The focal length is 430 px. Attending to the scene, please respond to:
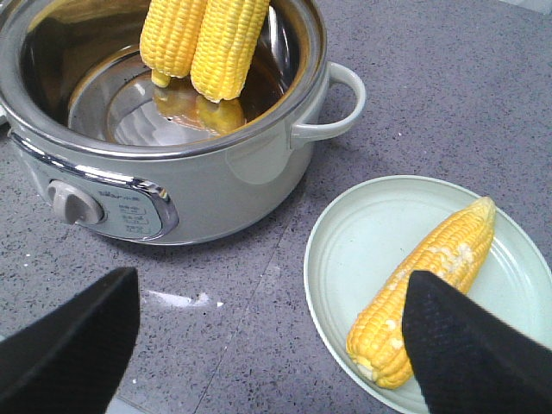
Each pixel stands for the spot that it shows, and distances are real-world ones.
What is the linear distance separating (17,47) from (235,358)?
27.3 cm

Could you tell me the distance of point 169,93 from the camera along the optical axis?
39.6 centimetres

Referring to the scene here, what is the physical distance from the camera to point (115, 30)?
15.33 inches

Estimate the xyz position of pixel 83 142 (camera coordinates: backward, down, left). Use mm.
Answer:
(-256, -30, 116)

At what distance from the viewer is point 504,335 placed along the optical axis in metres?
0.085

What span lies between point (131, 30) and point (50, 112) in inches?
4.74

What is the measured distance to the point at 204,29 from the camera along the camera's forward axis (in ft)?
1.144

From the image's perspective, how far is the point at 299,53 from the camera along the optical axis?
0.329 meters

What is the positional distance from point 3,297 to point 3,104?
16.2cm

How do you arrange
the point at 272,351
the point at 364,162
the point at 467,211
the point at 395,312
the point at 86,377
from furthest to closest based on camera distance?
the point at 364,162 > the point at 467,211 > the point at 272,351 > the point at 395,312 > the point at 86,377

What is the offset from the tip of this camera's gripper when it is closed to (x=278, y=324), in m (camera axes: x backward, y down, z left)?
(-0.216, 0.074, -0.001)

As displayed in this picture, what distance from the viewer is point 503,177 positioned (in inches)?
16.94

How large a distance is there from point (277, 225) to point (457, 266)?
0.151 m

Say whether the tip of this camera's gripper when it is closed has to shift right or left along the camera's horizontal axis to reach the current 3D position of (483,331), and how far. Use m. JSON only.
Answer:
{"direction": "right", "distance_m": 0.041}

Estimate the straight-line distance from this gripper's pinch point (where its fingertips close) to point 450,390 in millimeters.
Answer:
48

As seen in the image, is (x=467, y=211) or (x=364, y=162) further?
(x=364, y=162)

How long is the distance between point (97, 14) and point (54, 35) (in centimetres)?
4.8

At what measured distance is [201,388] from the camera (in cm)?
30.9

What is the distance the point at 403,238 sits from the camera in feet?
1.238

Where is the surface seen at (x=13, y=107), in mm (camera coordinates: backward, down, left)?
(-266, -53, 164)

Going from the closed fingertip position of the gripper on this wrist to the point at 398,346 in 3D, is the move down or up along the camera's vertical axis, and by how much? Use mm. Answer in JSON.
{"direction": "down", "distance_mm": 72}

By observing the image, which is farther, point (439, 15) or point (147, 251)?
point (439, 15)

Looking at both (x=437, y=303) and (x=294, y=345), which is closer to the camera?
(x=437, y=303)

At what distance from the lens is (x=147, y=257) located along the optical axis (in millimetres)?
361

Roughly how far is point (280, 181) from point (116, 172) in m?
0.123

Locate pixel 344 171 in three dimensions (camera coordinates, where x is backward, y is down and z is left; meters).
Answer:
(-0.423, -0.021, -0.067)

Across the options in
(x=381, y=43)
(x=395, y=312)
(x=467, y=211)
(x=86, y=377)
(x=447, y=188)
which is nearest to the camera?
(x=86, y=377)
